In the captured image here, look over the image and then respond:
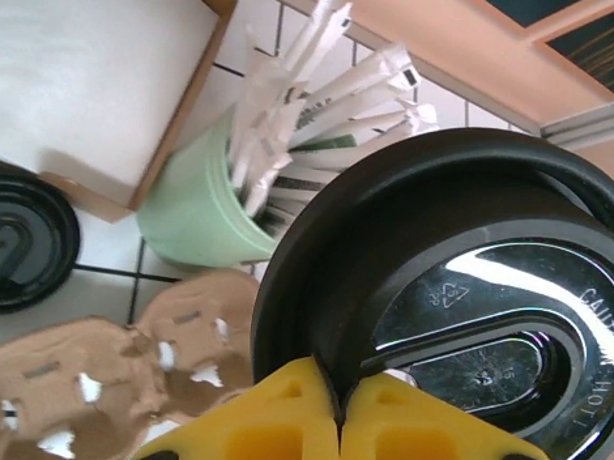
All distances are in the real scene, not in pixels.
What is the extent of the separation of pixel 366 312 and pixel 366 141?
238 millimetres

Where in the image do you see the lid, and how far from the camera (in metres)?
(480, 271), 0.089 metres

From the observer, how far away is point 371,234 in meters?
0.089

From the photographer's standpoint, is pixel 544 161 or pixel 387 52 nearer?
pixel 544 161

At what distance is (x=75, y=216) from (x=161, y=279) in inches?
3.59

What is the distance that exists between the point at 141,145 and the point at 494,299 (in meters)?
0.350

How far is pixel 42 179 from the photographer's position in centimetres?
34.5

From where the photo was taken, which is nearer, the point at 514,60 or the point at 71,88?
the point at 71,88

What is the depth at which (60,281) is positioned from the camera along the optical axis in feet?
1.135

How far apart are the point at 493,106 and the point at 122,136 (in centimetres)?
54.5

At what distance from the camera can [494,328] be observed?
0.092 meters

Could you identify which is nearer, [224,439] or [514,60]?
[224,439]

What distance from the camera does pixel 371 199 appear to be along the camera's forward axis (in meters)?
0.091

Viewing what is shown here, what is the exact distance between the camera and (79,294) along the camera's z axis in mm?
382

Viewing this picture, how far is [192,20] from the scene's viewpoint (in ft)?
1.415

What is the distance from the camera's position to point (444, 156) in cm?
9.0

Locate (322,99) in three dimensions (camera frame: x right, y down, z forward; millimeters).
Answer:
(10, -80, 316)

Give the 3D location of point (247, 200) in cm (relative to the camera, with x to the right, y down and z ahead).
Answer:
(-3.3, -1.7, 28.9)
